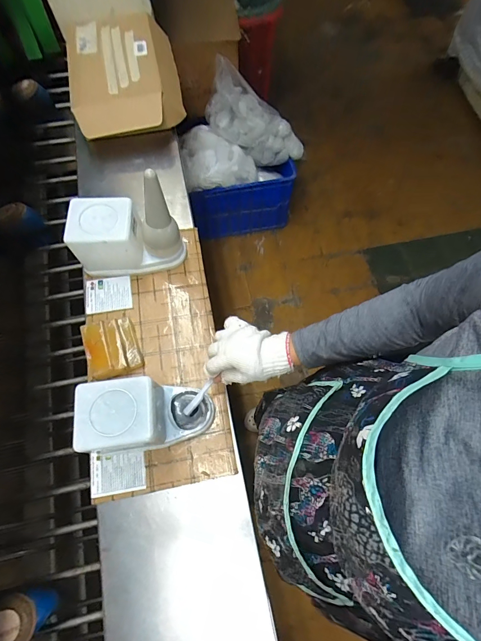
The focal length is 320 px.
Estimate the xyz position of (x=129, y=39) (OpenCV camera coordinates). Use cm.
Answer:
(-26.3, -66.6, 83.7)

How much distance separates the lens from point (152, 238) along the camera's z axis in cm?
61.0

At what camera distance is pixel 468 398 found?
18.7 cm

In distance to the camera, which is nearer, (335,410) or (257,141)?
(335,410)

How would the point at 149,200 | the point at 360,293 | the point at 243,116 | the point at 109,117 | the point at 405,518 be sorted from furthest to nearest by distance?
the point at 360,293 > the point at 243,116 > the point at 109,117 > the point at 149,200 > the point at 405,518

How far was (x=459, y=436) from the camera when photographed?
18.2 centimetres

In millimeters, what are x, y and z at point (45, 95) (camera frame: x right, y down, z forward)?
(-505, -577, 904)

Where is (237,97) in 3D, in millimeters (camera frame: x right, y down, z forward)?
(-7, -828, 1274)

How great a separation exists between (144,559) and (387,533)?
46.5 cm

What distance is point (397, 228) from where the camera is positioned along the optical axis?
1794 mm

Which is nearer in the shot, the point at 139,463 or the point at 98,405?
the point at 98,405

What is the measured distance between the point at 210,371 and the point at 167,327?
0.169 m

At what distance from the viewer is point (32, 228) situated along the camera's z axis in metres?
0.725

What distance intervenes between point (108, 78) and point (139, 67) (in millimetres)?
79

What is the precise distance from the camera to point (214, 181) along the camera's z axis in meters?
1.357

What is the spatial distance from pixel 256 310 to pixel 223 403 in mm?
964

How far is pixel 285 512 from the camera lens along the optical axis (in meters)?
0.329

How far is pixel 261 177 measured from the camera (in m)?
1.508

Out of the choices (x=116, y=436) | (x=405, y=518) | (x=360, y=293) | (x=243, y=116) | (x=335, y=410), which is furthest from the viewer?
(x=360, y=293)

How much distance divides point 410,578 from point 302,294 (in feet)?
4.714

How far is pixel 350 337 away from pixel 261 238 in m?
1.330

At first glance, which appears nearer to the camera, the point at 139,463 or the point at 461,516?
the point at 461,516

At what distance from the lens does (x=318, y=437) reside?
34.6 centimetres
